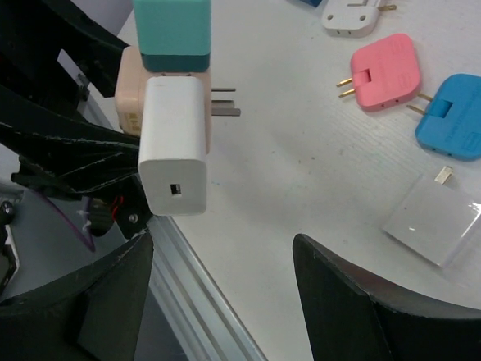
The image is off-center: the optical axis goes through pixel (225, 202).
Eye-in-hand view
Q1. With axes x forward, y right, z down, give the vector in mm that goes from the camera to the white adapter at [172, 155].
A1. (148, -24, -21)

